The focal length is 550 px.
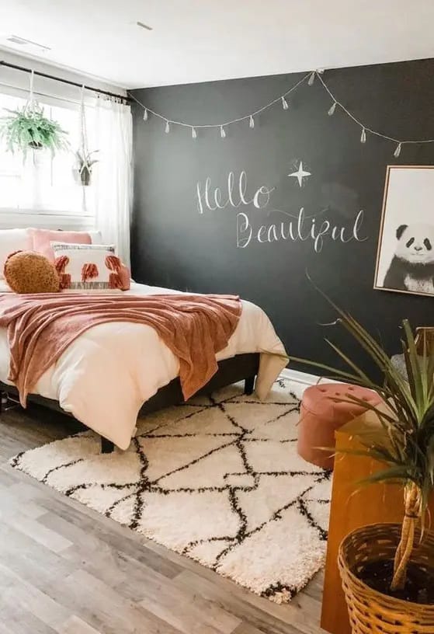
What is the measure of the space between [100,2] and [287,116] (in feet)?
5.65

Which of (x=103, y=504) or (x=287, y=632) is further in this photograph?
(x=103, y=504)

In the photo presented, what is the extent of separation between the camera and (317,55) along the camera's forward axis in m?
3.71

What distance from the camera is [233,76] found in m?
4.43

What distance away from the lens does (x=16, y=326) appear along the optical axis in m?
2.95

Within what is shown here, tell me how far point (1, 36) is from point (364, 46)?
95.3 inches

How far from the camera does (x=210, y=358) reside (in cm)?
325

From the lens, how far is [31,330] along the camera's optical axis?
290cm

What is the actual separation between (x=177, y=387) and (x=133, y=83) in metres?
3.09

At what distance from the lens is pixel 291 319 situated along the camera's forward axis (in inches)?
175

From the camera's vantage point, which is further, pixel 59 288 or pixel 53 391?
pixel 59 288

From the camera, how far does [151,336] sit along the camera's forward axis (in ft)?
9.53

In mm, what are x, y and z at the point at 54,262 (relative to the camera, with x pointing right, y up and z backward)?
(-1163, 392, -3936)

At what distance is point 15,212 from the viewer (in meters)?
4.46

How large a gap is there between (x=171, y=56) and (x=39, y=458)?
9.53 feet

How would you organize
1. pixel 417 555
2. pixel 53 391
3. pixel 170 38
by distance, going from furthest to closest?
pixel 170 38
pixel 53 391
pixel 417 555

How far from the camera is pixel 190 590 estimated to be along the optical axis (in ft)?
6.17

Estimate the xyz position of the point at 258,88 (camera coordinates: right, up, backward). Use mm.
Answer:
(327, 1819, -4367)

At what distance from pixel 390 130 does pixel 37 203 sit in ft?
9.41

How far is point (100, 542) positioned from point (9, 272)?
2042mm

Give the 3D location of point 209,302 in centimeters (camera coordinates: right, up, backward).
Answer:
(-5, 9, -353)

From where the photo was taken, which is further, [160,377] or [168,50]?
[168,50]

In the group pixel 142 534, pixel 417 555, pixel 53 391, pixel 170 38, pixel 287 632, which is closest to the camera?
pixel 417 555
